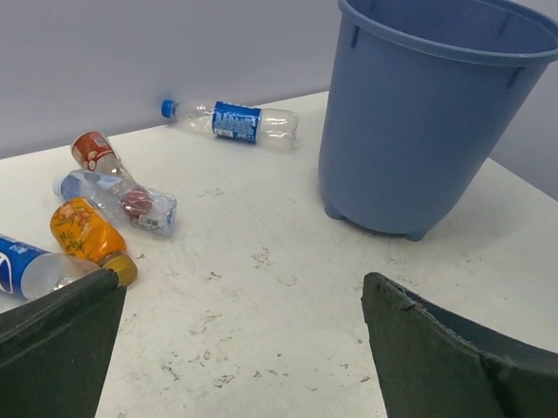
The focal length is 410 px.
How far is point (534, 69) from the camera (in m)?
0.387
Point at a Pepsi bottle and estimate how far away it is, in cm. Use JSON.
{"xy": [26, 270], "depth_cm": 41.7}
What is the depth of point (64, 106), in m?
0.635
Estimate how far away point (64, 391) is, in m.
0.105
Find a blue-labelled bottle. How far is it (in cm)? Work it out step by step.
Pixel: (254, 125)
Edges: (162, 109), (295, 131)
Span in pixels = √((295 − 162)² + (131 − 109)²) = 135 px
Actual span ≈ 23.4 cm
Depth = focal length × actual span ÷ span in pixels = 410 × 23.4 ÷ 135 = 71.1 cm
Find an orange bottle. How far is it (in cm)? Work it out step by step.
Pixel: (86, 236)
Edges: (62, 206), (127, 285)
Span in pixels = √((127 − 62)² + (285 − 206)²) = 102 px
Actual span ≈ 12.2 cm
Depth = focal length × actual span ÷ span in pixels = 410 × 12.2 ÷ 102 = 49.0 cm
